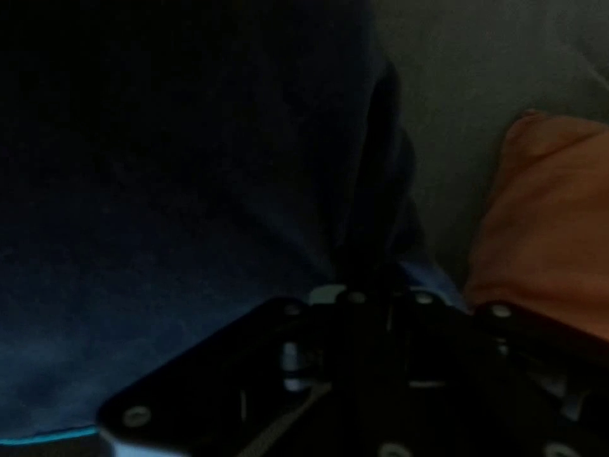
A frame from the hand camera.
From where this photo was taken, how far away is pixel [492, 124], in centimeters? 48.3cm.
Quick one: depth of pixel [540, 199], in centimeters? 35.9cm.
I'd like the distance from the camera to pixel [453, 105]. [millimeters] 484mm.
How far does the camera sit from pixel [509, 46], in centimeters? 48.5cm.
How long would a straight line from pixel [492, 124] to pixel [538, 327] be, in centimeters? 41.0cm.
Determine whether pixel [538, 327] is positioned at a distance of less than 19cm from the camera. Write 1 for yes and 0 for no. 1
